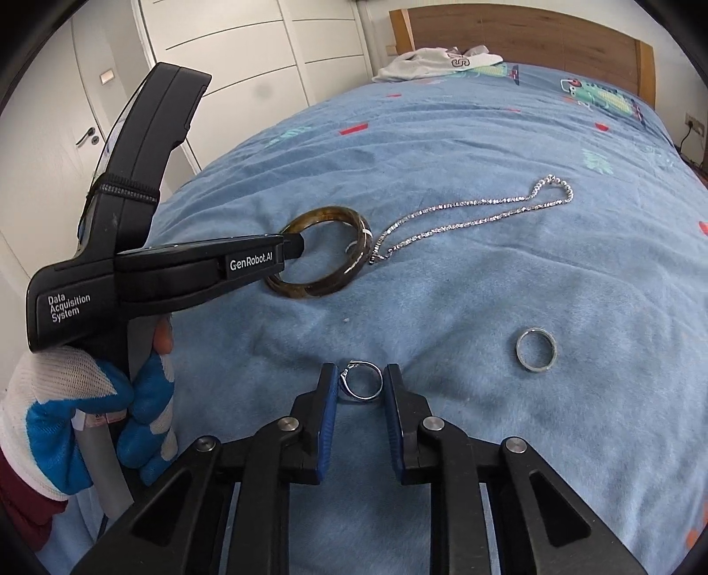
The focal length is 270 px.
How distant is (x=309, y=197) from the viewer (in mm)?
230

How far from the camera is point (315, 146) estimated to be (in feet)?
1.031

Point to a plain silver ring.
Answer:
(520,351)

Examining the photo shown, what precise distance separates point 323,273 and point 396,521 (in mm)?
138

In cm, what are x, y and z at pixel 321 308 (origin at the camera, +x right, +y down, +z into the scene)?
(-2.2, 0.4, 15.0)

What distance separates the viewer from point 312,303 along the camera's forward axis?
0.154m

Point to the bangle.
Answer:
(309,291)

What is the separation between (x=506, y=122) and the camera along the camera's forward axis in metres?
0.307

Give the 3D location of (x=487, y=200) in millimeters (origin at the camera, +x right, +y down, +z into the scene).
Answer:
(92, -73, 173)

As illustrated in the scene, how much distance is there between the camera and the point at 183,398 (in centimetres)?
13.4

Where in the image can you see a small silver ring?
[376, 376]

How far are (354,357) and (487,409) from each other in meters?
0.064

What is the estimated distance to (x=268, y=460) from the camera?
6.2 centimetres

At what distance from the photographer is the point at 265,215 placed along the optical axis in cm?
23.2

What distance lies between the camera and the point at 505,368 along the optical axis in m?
0.102

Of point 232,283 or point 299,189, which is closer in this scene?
point 232,283

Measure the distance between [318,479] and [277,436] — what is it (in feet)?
0.058

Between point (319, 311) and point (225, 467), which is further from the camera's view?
point (319, 311)

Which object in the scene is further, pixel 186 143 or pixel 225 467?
pixel 186 143

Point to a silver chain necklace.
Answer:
[460,204]

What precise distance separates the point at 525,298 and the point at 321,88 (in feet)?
5.234
